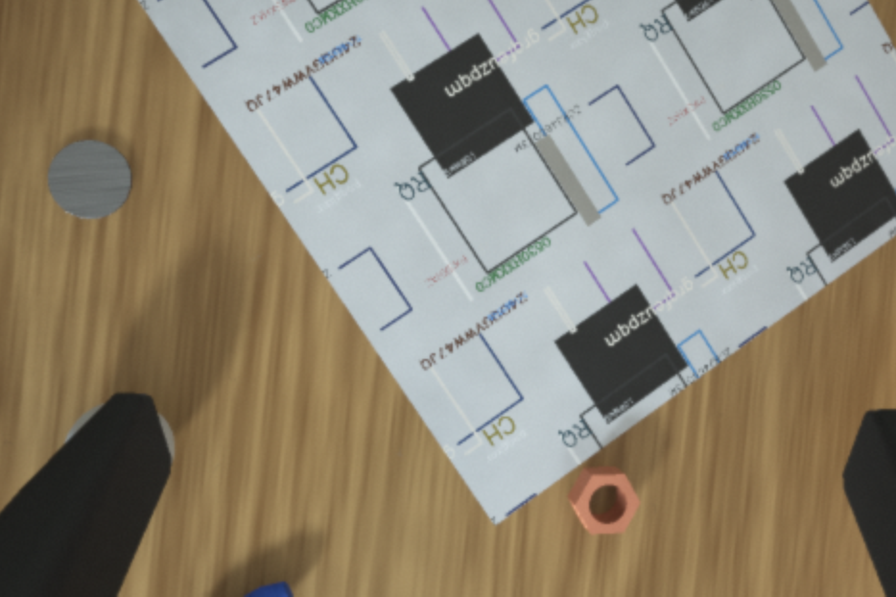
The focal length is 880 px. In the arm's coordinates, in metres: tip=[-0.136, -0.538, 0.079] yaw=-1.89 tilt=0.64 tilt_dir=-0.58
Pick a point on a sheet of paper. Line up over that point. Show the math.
Sheet of paper: pixel (545, 139)
Going straight down, the gripper lands at: (411, 321)
Error right in the image ≈ 0.043 m
Error up in the image ≈ 0.061 m
Image right, in the arm's axes = (cos(yaw), sin(yaw)) = (cos(-1.89), sin(-1.89)) = (-0.314, -0.949)
Image up, in the arm's axes = (-sin(yaw), cos(yaw)) = (0.949, -0.314)
Move = error right * image right + error up * image up = 0.043 * (-0.314, -0.949) + 0.061 * (0.949, -0.314) = (0.044, -0.060) m
Target = tip + move = (-0.136, -0.538) + (0.044, -0.060) = (-0.092, -0.598) m
Distance to move = sqrt(0.044^2 + (-0.060)^2) = 0.074 m
Lined up before the move (within 0.02 m)? 0.074 >= 0.02, so no
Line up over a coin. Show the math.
Coin: pixel (89, 179)
Going straight down, the gripper lands at: (411, 321)
Error right in the image ≈ -0.097 m
Error up in the image ≈ 0.043 m
Image right, in the arm's axes = (cos(yaw), sin(yaw)) = (cos(-1.89), sin(-1.89)) = (-0.314, -0.949)
Image up, in the arm's axes = (-sin(yaw), cos(yaw)) = (0.949, -0.314)
Move = error right * image right + error up * image up = -0.097 * (-0.314, -0.949) + 0.043 * (0.949, -0.314) = (0.071, 0.079) m
Target = tip + move = (-0.136, -0.538) + (0.071, 0.079) = (-0.065, -0.459) m
Distance to move = sqrt(0.071^2 + 0.079^2) = 0.106 m
Lined up before the move (within 0.02 m)? 0.106 >= 0.02, so no
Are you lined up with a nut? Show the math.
Nut: pixel (620, 507)
Going straight down, the gripper lands at: (411, 321)
Error right in the image ≈ 0.070 m
Error up in the image ≈ -0.061 m
Image right, in the arm's axes = (cos(yaw), sin(yaw)) = (cos(-1.89), sin(-1.89)) = (-0.314, -0.949)
Image up, in the arm's axes = (-sin(yaw), cos(yaw)) = (0.949, -0.314)
Move = error right * image right + error up * image up = 0.070 * (-0.314, -0.949) + (-0.061) * (0.949, -0.314) = (-0.080, -0.047) m
Target = tip + move = (-0.136, -0.538) + (-0.080, -0.047) = (-0.216, -0.585) m
Distance to move = sqrt((-0.080)^2 + (-0.047)^2) = 0.093 m
Lined up (within 0.02 m)? 0.093 >= 0.02, so no
